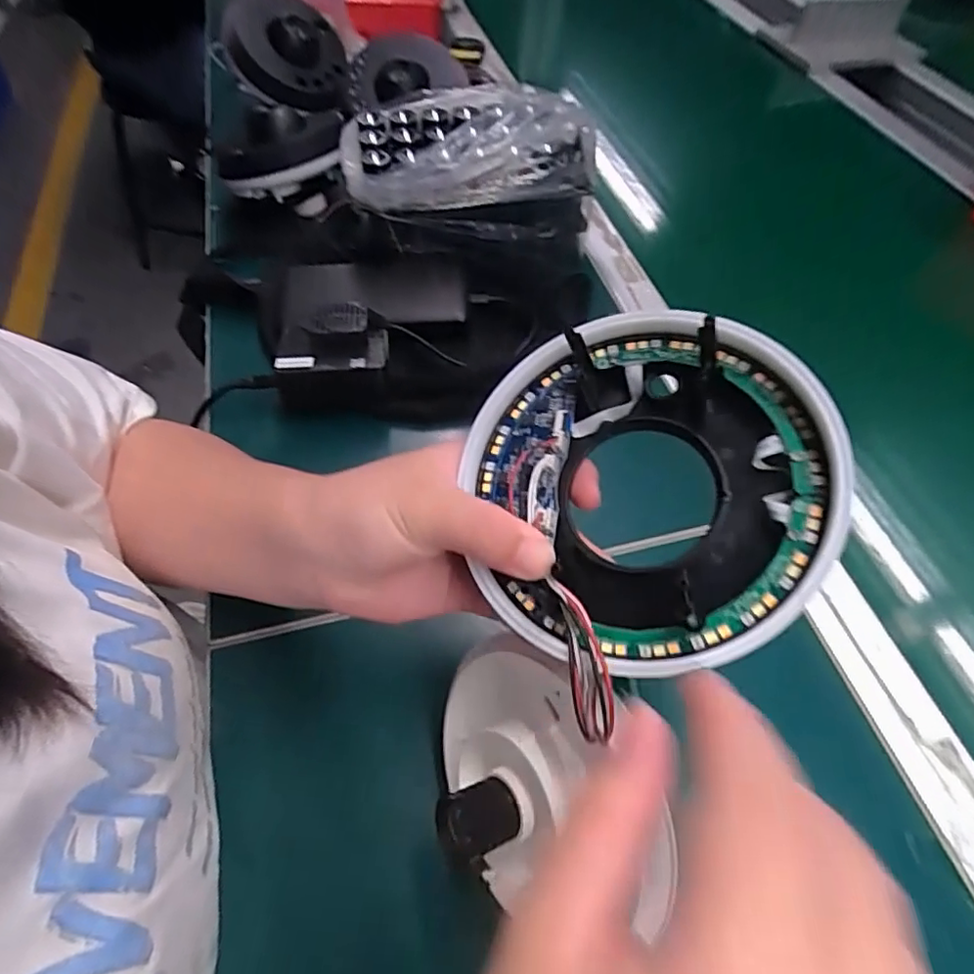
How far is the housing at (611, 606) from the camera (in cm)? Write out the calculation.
Edge pixels: (486, 602), (820, 379)
Actual size ≈ 15.2 cm
Size in the image = √((820 - 486)² + (602 - 379)²) = 402 px
Focal length ≈ 590 px
Depth = focal length · actual size / size in the image = 590 · 15.2 / 402 = 22.3 cm
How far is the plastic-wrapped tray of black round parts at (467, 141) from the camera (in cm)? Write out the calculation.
Edge pixels: (340, 161), (595, 133)
Actual size ≈ 21.4 cm
Size in the image = √((595 - 340)² + (161 - 133)²) = 257 px
Depth = focal length · actual size / size in the image = 590 · 21.4 / 257 = 49.1 cm
